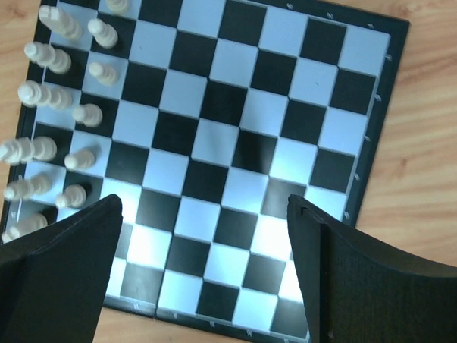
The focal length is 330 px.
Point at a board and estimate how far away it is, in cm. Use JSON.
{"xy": [245, 103], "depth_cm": 25.4}
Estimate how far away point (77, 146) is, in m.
0.260
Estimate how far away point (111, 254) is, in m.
0.132
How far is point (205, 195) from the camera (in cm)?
26.0
